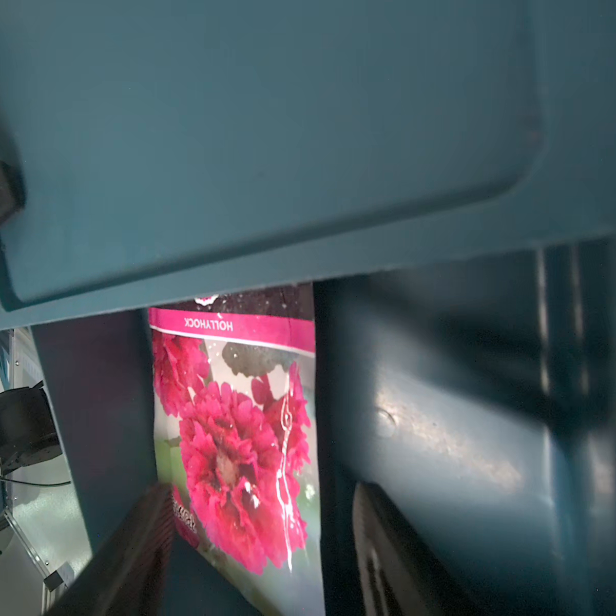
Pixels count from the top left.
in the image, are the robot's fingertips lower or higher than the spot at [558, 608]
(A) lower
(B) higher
B
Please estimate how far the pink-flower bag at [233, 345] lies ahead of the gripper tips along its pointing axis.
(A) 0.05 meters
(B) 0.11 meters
A
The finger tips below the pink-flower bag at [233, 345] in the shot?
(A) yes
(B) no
A
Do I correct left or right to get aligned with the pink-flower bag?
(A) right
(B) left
B
